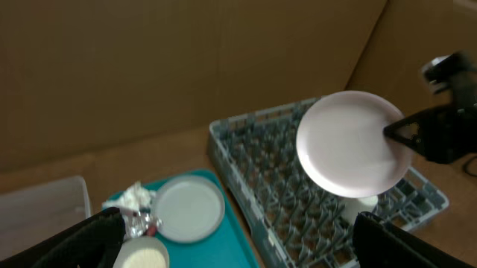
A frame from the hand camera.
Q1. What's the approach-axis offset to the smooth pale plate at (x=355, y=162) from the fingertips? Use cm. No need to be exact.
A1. Measured along the approach axis, the fingertips are short of the smooth pale plate at (x=355, y=162) by 30cm.

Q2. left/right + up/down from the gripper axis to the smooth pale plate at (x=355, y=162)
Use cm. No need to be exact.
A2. The alignment correction needed for the smooth pale plate at (x=355, y=162) in the gripper's frame is 21cm to the right and 16cm down.

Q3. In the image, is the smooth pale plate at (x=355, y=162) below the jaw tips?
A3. No.

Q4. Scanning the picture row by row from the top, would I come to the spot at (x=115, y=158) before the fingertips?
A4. Yes.

